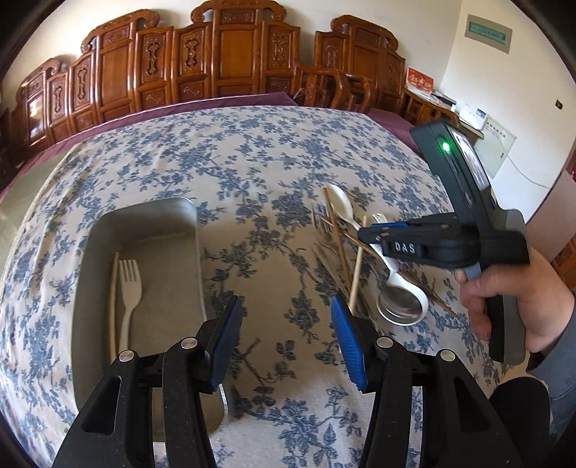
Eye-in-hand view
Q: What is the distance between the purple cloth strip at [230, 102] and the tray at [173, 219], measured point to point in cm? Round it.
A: Estimated: 95cm.
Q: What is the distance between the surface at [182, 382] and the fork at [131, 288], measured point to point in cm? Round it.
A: Estimated: 17cm.
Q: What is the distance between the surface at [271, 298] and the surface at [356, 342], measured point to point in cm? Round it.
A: Estimated: 13cm.
